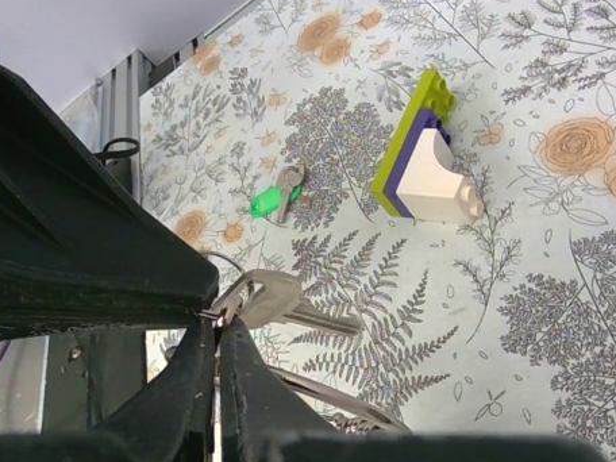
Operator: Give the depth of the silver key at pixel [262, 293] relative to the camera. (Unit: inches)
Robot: 6.1
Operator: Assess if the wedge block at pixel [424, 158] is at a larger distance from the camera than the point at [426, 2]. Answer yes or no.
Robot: no
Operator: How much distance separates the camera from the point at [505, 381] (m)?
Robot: 0.311
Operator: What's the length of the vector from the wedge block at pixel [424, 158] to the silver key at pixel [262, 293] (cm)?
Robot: 23.8
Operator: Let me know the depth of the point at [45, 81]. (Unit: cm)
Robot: 77.1
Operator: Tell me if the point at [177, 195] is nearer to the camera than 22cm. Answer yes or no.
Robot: no
